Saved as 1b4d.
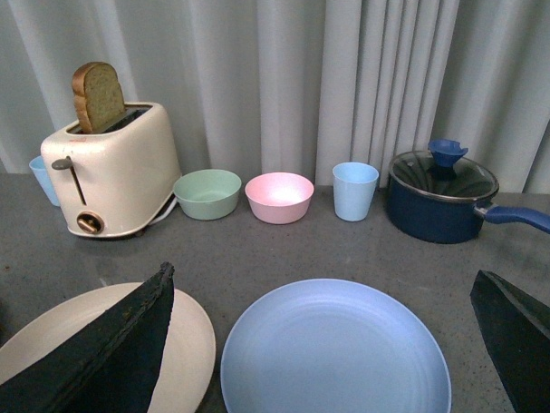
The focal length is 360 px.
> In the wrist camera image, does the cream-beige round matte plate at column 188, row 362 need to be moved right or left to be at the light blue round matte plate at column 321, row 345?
right
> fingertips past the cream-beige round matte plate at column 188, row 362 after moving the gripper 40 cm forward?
yes
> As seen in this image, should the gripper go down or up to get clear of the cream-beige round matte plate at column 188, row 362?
up
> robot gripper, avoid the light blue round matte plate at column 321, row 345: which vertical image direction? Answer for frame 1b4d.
up
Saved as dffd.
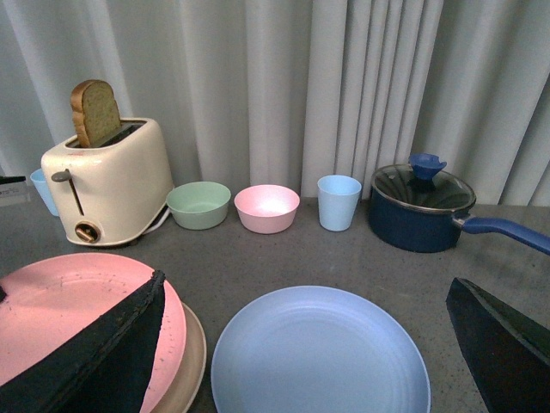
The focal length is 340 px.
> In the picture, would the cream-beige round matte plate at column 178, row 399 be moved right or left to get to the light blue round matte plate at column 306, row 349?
right
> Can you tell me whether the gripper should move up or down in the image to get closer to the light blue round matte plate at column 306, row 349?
down
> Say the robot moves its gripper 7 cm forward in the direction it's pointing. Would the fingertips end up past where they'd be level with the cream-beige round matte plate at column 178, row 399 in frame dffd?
no
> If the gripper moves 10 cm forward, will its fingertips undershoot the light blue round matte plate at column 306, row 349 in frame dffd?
yes
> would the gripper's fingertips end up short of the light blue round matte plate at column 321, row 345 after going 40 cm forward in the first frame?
no
